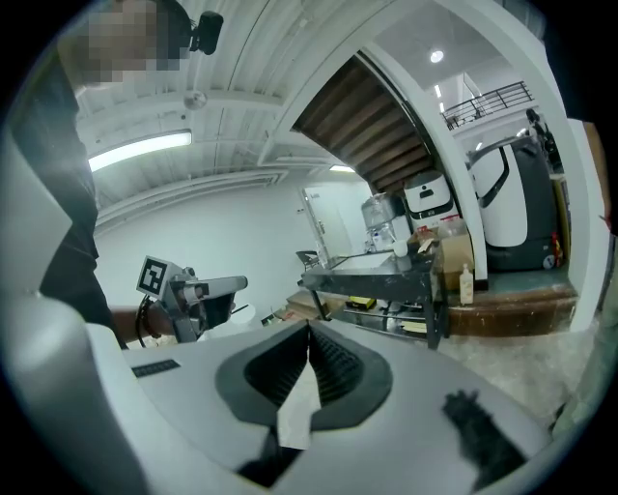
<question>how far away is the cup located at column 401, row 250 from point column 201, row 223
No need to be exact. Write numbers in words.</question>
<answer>Nine feet</answer>
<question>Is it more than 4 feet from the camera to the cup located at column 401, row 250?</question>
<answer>No</answer>
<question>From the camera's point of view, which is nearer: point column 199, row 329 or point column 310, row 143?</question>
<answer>Point column 199, row 329</answer>
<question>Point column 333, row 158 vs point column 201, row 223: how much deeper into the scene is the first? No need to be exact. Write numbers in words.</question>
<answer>Four feet</answer>
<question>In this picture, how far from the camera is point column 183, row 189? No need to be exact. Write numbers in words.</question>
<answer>Six feet</answer>
